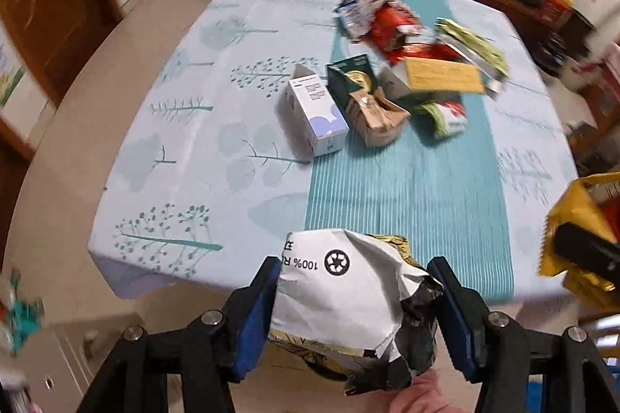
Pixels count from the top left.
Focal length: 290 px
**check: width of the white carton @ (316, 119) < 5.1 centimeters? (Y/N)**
Y.

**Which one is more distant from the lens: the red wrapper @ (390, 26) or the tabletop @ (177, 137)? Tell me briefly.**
Looks like the red wrapper.

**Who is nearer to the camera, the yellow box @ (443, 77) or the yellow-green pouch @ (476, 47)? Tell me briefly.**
The yellow box is nearer the lens.

